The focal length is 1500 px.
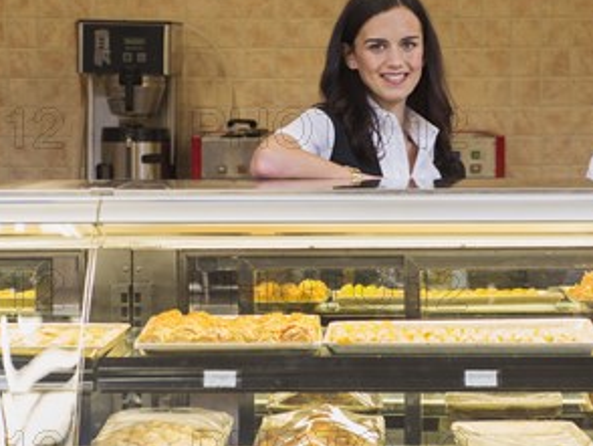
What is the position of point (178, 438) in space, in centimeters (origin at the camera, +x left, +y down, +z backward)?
(26, 47, -329)

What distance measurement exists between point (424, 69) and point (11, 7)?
16.7 ft

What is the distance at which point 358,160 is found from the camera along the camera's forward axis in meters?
4.12

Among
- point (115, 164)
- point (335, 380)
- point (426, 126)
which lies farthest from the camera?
point (115, 164)

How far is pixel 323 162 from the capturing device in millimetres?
3701

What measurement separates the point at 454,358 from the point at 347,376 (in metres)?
0.22

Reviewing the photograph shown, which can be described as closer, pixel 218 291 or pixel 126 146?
pixel 218 291

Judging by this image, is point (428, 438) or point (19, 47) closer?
point (428, 438)

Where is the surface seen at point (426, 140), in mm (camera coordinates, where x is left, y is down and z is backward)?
(-363, -231, -4187)

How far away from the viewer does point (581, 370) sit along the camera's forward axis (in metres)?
3.02

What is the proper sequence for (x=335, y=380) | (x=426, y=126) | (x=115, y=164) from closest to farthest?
(x=335, y=380)
(x=426, y=126)
(x=115, y=164)

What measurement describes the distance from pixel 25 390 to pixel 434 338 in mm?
870

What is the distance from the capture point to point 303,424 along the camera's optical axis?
10.8ft

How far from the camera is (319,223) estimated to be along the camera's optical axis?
3067 mm

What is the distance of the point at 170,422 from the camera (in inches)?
131

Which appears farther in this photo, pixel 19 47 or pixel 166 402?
pixel 19 47

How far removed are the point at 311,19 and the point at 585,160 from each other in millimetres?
1798

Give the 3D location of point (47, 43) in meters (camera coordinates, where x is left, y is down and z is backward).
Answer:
(1.44, -1.04, -8.81)

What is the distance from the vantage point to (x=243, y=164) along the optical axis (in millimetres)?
7976

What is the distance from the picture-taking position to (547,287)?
3274mm

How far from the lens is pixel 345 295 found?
3.30 m

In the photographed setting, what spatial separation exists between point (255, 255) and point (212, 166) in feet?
15.7

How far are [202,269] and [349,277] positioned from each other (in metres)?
0.32
